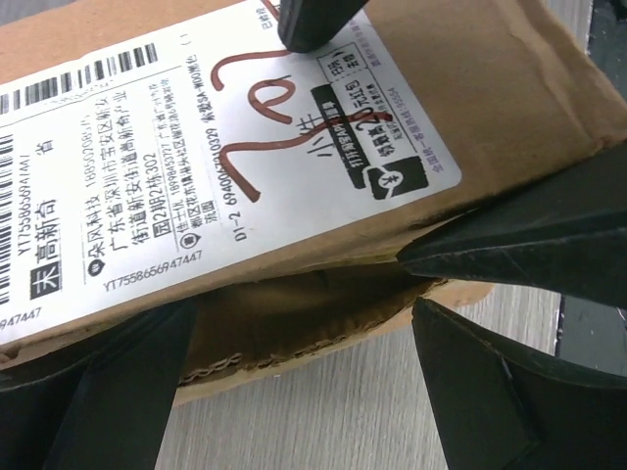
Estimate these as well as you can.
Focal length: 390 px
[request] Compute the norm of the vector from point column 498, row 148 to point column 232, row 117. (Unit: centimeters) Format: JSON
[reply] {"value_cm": 7.1}
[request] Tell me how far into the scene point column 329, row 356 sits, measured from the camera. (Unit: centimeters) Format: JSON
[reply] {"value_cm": 24.8}
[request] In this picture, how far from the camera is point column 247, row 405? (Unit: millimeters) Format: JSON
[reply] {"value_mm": 249}
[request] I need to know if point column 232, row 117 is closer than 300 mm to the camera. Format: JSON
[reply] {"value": true}
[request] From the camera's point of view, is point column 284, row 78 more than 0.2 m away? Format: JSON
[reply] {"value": false}
